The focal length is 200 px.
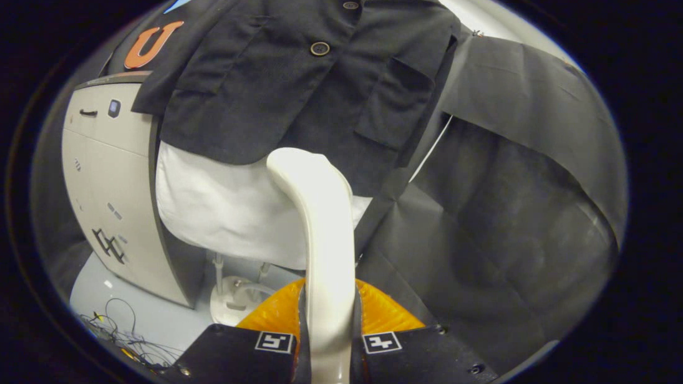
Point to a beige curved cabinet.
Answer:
[110, 192]

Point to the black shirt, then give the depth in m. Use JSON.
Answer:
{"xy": [309, 79], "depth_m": 0.198}

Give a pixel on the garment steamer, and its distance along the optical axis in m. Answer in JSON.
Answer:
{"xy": [323, 235], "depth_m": 0.124}

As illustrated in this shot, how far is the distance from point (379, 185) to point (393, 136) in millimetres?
90

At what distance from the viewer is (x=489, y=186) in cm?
58.2

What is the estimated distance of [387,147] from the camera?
10.71 inches

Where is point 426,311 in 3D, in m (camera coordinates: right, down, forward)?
(0.390, 0.601, 0.677)

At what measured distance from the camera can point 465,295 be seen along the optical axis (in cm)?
57.0

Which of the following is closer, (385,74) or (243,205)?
(385,74)

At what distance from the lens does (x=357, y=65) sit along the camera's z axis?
202 millimetres

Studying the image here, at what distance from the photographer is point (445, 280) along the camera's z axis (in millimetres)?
663

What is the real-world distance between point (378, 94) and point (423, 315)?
960 mm

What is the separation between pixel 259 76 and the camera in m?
0.183

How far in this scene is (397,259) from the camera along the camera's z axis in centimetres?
87.0

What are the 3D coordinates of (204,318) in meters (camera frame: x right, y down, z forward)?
(-0.680, 0.715, 0.611)

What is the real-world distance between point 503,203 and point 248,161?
2.443 ft

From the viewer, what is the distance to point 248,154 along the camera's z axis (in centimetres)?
21.9

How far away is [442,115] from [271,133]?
787 mm

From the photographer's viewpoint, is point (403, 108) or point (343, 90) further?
point (403, 108)

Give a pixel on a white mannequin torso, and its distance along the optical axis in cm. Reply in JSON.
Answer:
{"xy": [222, 210], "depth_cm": 24.9}

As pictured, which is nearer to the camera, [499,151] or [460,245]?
[499,151]
